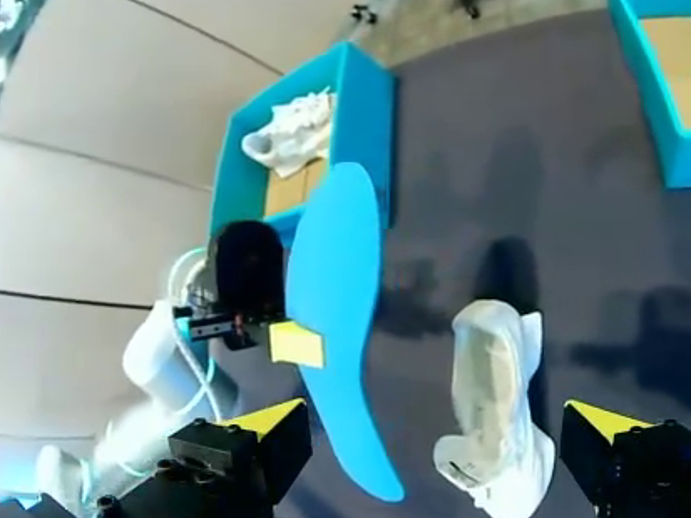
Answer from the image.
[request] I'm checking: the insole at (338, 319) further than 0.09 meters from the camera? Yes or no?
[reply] Yes
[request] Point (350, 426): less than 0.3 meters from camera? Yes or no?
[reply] Yes
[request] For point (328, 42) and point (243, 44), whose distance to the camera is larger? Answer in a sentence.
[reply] Point (328, 42) is more distant.
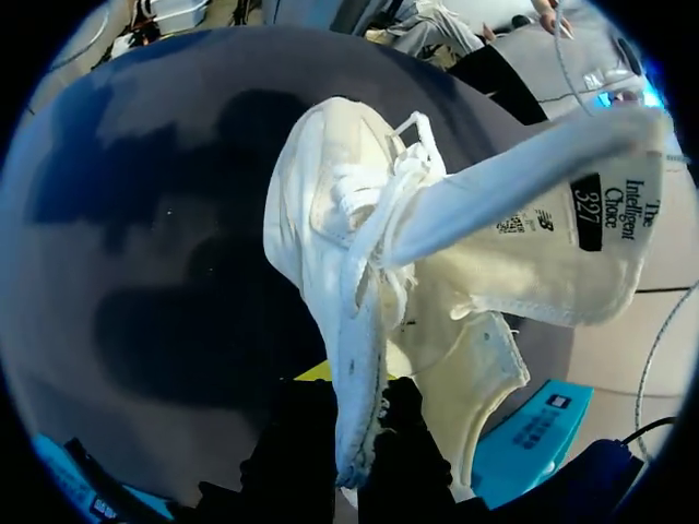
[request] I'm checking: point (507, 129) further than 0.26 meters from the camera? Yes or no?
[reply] Yes
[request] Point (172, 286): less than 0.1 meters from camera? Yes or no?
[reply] No
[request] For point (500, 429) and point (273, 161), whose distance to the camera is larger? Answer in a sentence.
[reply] Point (500, 429) is more distant.
